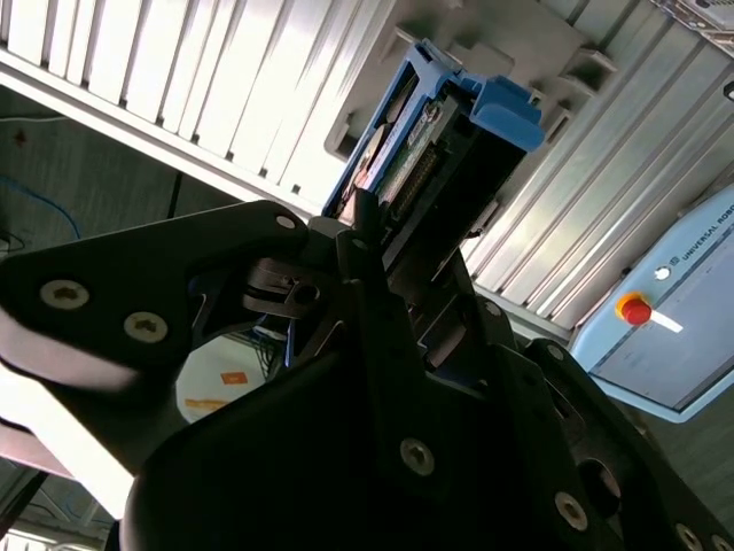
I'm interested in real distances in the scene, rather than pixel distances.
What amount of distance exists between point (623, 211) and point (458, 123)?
0.464 m

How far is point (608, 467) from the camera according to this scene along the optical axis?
0.318 ft

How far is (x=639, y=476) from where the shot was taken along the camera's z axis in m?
0.092

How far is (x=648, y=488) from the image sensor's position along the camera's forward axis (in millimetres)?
89

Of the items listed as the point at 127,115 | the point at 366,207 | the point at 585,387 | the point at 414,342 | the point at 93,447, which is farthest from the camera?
the point at 127,115

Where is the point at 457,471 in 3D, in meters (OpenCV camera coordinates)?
(0.015, 0.032, 0.074)

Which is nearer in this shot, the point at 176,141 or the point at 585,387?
the point at 585,387

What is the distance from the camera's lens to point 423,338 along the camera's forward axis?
0.133m

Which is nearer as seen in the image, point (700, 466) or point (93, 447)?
point (93, 447)

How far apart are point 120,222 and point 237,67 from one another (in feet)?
4.023

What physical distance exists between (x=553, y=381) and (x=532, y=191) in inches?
16.69

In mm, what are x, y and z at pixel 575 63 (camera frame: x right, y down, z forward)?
(194, -193, 415)

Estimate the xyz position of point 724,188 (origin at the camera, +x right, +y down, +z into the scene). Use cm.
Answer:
(36.5, -8.6, 45.7)

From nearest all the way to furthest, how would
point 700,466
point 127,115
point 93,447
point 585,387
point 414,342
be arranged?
point 93,447 → point 414,342 → point 585,387 → point 127,115 → point 700,466

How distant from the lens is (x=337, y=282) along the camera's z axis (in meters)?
0.110

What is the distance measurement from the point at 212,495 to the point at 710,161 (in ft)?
1.922

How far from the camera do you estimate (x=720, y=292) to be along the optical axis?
517 millimetres

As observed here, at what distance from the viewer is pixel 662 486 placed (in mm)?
89

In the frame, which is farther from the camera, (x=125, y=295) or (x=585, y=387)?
(x=585, y=387)

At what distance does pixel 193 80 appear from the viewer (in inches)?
18.00

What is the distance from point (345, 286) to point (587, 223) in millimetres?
491

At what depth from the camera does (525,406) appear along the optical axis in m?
0.086

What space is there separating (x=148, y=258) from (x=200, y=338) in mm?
22
